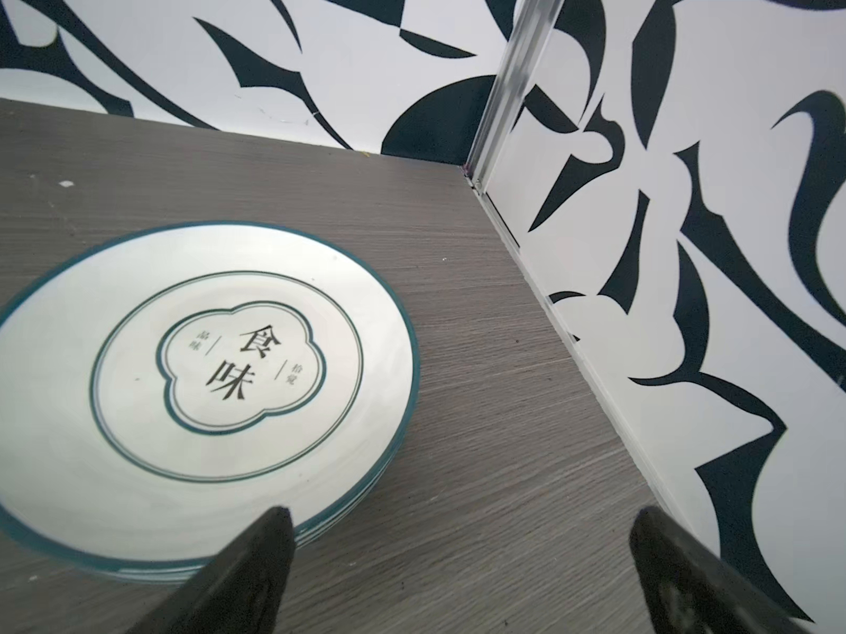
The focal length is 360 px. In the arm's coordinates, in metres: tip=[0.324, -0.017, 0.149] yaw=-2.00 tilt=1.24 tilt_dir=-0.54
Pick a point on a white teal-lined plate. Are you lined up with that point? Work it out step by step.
White teal-lined plate: pixel (201, 368)
Going straight down, the gripper lands at: (395, 602)
Offset right in the image ≈ -0.127 m
Offset up in the image ≈ 0.089 m
Image right, in the arm's axes = (cos(yaw), sin(yaw)) = (cos(-2.00), sin(-2.00)) = (-0.416, -0.909)
Image up, in the arm's axes = (-sin(yaw), cos(yaw)) = (0.909, -0.416)
Move = offset right × image right + offset up × image up = -0.127 × (-0.416, -0.909) + 0.089 × (0.909, -0.416) = (0.134, 0.078) m
New position = tip + move = (0.324, -0.017) + (0.134, 0.078) = (0.458, 0.061) m
Length of the move = √(0.134² + 0.078²) = 0.155 m
Lined up (within 0.02 m)? 0.155 ≥ 0.02, so no
